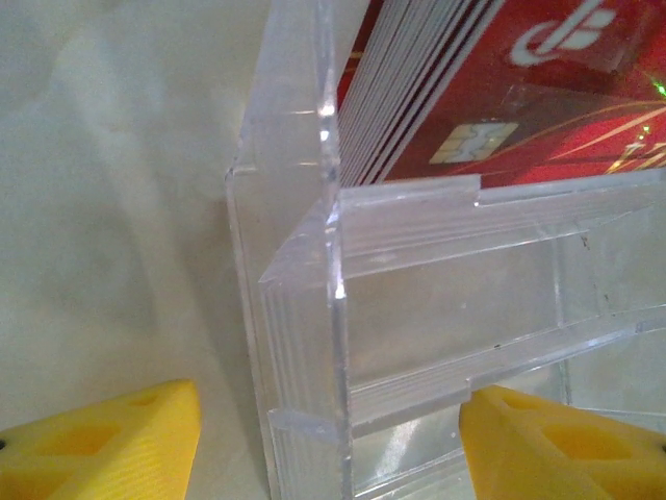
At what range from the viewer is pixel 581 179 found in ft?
0.243

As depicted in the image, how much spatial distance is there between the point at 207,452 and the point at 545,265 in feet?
0.394

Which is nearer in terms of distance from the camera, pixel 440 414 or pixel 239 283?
pixel 239 283

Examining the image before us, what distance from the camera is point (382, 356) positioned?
0.386ft

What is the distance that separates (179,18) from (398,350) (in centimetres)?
10.2

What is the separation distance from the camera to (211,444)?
101mm

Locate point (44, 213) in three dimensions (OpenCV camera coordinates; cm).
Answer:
(-6.0, -0.9, 8.6)

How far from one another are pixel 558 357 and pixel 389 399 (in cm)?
6.9

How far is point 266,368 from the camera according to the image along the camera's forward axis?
0.346 feet

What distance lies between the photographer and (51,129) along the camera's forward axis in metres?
0.086

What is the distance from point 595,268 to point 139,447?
6.13 inches

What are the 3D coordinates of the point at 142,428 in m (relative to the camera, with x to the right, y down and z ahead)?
(-0.031, 0.030, 0.069)

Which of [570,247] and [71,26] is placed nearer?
[71,26]

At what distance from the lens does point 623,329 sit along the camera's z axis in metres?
0.156

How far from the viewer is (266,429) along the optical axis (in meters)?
0.106

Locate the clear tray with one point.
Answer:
(302, 313)

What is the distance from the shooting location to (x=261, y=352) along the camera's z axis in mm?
105

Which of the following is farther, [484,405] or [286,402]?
[286,402]
